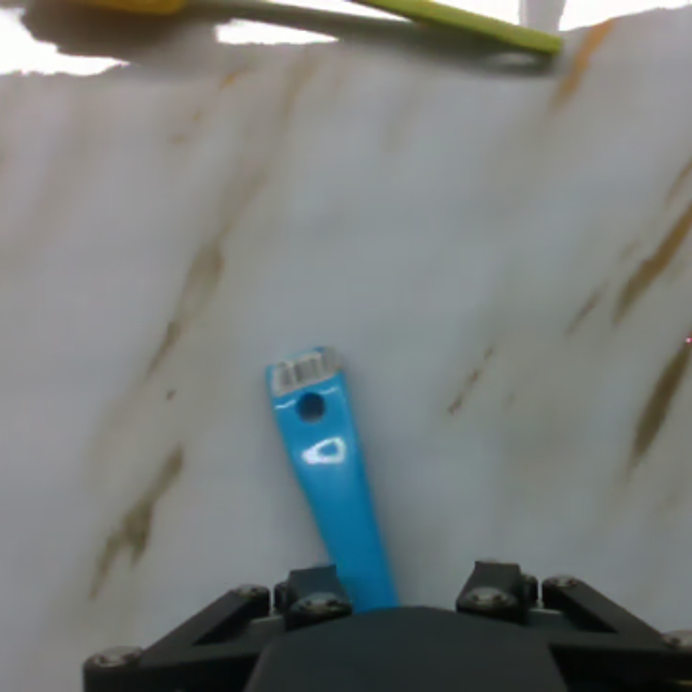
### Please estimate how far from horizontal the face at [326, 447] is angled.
Roughly 14 degrees.

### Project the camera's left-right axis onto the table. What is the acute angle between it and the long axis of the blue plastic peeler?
Roughly 73 degrees.

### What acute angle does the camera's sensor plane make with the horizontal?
Roughly 8 degrees.

